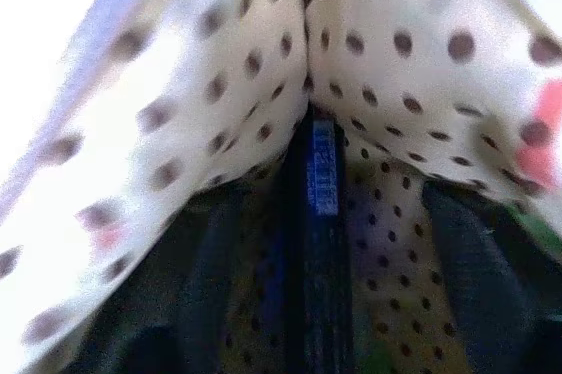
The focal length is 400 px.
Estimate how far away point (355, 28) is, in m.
0.07
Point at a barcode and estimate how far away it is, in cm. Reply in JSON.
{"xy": [325, 175], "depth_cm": 9.7}
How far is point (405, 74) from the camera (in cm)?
6.6
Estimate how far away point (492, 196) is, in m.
0.08
